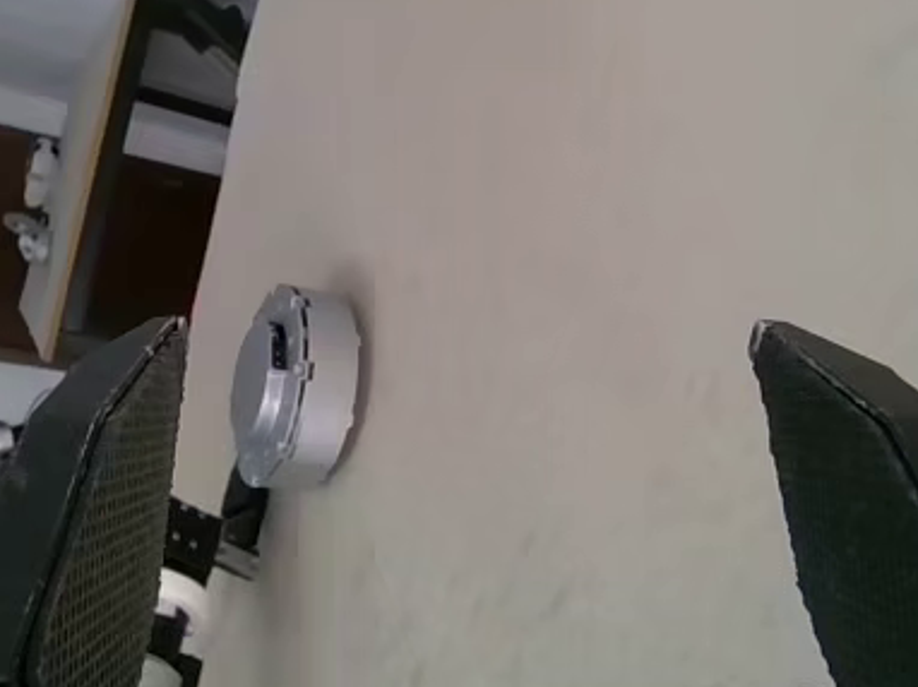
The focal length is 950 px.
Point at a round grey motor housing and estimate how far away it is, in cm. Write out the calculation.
Pixel: (296, 366)
Endpoints: (288, 486), (301, 289)
Apparent size = sqrt((301 - 288)^2 + (486 - 289)^2) = 197 px
Actual size: about 8.6 cm
Distance = focal length * actual size / apparent size = 950 * 8.6 / 197 = 41.5 cm
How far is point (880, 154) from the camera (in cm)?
19.2
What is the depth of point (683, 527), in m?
0.22
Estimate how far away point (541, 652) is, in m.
0.25
